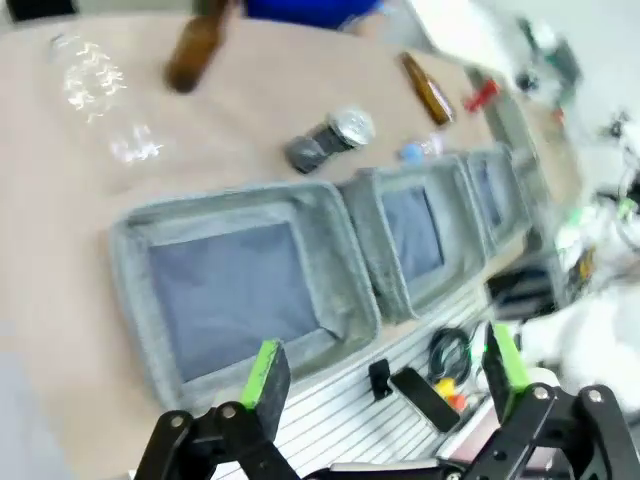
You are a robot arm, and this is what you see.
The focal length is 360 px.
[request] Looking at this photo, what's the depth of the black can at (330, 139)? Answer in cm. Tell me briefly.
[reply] 45.8 centimetres from the camera.
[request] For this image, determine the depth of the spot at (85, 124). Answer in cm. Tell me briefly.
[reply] Its depth is about 36.0 centimetres.
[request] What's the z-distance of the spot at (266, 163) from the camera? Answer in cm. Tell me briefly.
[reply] 50.9 centimetres from the camera.
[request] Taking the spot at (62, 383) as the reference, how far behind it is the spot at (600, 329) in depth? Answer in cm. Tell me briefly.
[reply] 33.9 centimetres farther.
